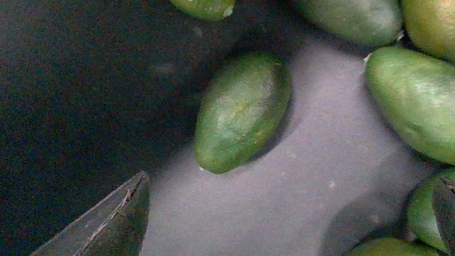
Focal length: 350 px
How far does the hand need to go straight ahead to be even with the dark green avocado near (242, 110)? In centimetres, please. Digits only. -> 11.9
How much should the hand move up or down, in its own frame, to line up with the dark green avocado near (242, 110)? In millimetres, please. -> down: 43
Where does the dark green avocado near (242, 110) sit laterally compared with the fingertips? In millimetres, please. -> left: 22
